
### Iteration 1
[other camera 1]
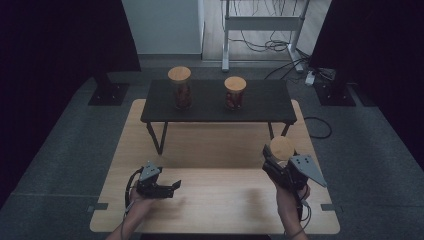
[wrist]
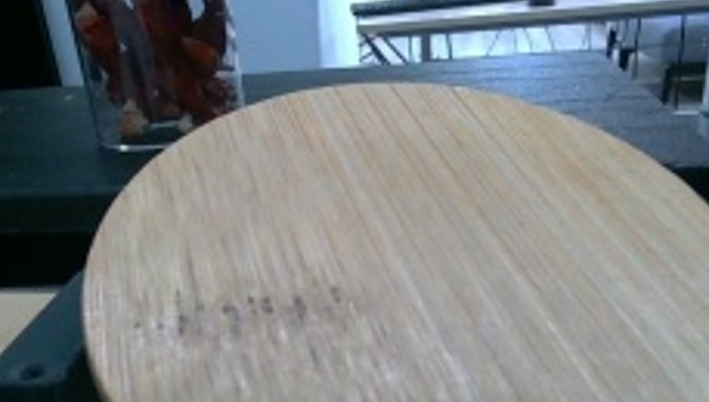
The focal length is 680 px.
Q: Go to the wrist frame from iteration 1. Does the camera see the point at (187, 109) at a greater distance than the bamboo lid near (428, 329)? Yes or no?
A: yes

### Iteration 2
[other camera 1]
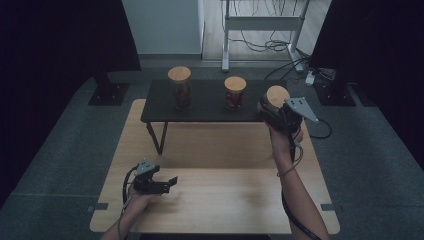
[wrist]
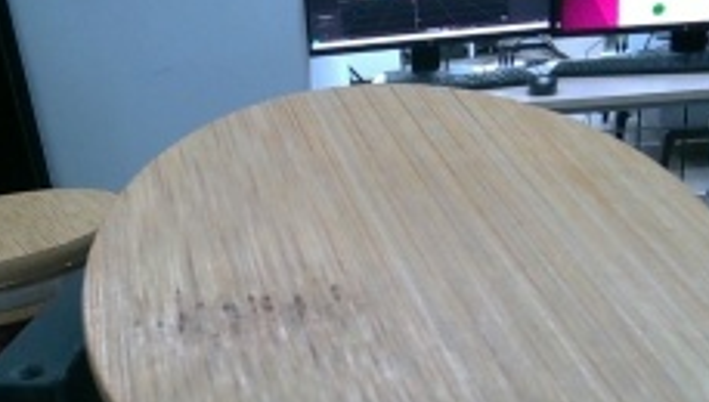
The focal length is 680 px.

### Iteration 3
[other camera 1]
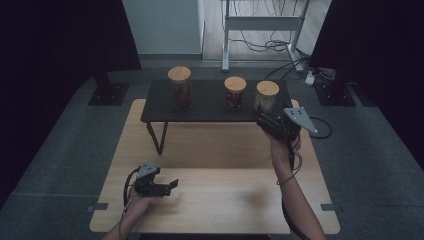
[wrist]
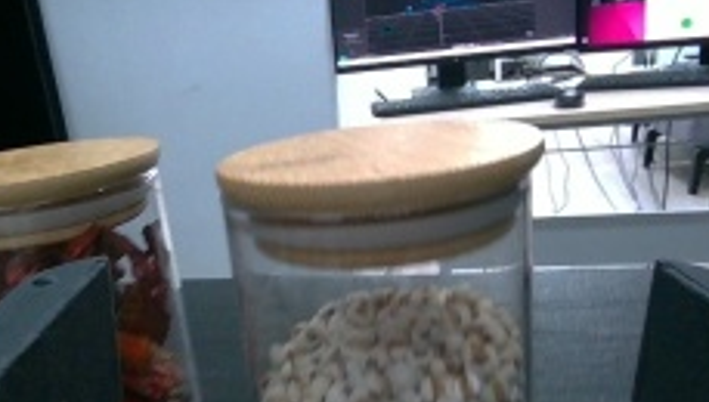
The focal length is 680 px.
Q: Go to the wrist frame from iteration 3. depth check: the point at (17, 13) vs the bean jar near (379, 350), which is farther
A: Looks like the point at (17, 13).
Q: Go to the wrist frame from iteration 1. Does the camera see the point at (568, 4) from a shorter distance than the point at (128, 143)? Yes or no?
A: no
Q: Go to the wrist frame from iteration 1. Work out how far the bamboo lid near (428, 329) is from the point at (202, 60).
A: Around 200 mm.
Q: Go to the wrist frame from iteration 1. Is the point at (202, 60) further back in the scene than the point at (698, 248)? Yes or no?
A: yes
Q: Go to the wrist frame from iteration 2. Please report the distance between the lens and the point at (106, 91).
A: Close to 1650 mm.
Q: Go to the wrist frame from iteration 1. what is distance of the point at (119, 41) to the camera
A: 240 mm or so.
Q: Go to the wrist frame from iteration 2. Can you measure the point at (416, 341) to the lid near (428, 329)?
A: Close to 2 mm.
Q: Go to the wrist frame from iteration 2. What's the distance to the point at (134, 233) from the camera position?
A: Somewhere near 81 mm.
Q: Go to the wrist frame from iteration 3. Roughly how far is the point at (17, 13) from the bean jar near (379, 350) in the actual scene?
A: Close to 1431 mm.
